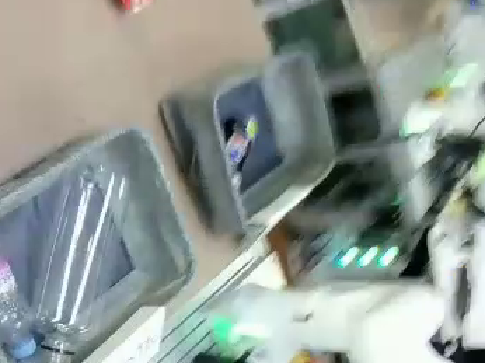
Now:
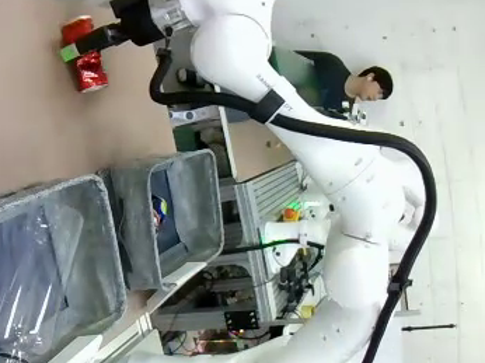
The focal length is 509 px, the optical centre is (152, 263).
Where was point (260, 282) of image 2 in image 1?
[402, 180]
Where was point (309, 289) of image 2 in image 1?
[460, 177]
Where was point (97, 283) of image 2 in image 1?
[162, 241]
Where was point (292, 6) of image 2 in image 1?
out of view
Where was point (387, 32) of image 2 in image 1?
out of view
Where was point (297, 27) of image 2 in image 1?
out of view
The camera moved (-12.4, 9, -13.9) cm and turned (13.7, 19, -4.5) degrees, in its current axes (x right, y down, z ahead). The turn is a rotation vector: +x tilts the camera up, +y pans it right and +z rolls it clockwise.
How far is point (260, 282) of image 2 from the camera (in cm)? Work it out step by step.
In image 1: (402, 180)
Lens distortion: too large to triangulate
Estimated depth ≈ 210.2 cm
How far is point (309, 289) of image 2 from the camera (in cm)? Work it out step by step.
In image 1: (460, 177)
Lens distortion: too large to triangulate
Estimated depth ≈ 252.6 cm
